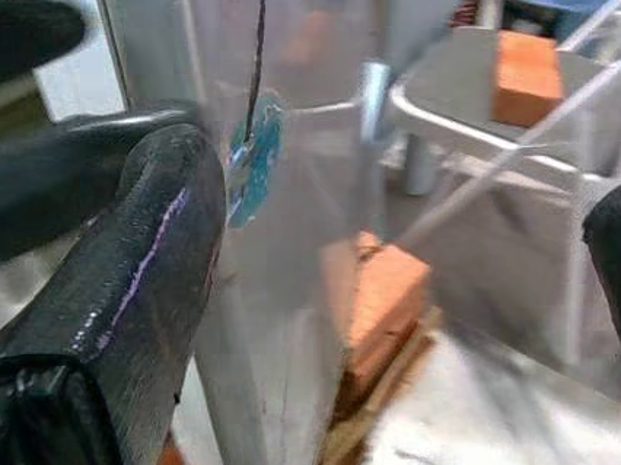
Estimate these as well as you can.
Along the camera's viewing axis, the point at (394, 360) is 93.8 centimeters out.
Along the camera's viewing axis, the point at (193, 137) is 9.7 centimeters out.
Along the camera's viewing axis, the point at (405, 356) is 95.4 centimeters out.
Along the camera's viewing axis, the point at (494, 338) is 103.6 centimeters out.
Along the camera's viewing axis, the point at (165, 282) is 7.4 centimeters out.
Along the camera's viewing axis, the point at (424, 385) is 98.1 centimeters out.
